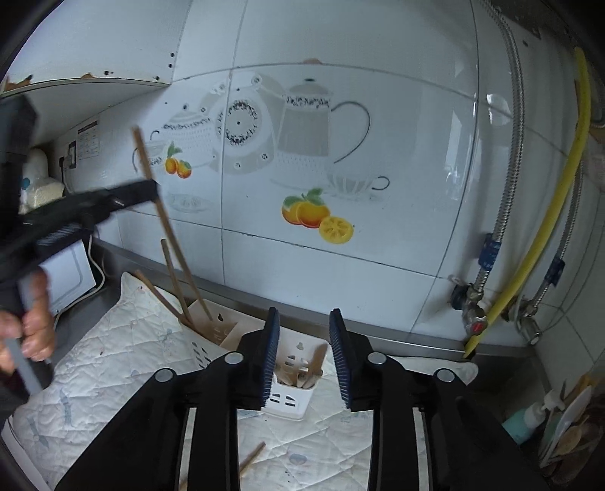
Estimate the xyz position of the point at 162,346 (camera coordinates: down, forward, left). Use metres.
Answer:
(0.175, 0.372, 0.273)

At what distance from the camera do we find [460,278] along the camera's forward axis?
0.278 meters

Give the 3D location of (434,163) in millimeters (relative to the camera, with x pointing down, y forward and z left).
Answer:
(-113, 231, -160)

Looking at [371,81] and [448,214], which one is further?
[448,214]

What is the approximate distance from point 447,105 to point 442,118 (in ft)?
0.065

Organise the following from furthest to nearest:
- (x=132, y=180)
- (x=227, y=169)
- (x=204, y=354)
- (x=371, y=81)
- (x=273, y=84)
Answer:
(x=132, y=180)
(x=227, y=169)
(x=204, y=354)
(x=273, y=84)
(x=371, y=81)

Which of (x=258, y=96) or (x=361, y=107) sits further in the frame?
(x=258, y=96)

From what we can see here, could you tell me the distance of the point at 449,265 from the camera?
277 mm

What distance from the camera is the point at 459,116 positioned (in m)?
0.194

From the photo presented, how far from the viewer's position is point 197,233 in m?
0.370

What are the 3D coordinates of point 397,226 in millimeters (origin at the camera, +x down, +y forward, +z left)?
(-39, 278, -122)

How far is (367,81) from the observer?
210mm

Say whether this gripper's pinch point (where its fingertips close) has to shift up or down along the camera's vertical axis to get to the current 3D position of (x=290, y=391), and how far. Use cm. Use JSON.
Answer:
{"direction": "down", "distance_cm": 13.0}

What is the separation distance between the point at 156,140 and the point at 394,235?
1.361 feet

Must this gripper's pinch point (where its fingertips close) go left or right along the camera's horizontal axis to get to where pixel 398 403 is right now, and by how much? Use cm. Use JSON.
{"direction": "right", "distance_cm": 2.7}

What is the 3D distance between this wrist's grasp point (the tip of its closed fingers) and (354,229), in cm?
19.4

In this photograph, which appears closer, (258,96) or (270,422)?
(258,96)

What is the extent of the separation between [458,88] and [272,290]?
0.407 metres

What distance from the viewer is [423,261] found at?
11.28 inches

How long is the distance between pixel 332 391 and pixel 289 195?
32.2 cm

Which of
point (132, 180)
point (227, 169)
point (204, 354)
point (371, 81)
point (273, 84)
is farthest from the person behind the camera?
point (132, 180)

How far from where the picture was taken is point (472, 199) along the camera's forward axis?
23.2cm

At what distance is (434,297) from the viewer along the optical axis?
30.2cm

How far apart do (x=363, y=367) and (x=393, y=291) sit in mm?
268

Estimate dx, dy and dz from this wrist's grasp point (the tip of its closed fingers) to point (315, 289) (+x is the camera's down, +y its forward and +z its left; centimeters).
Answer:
(1.3, 22.3, -2.1)

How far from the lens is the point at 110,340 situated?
34.1cm

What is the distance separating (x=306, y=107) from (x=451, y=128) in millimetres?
180
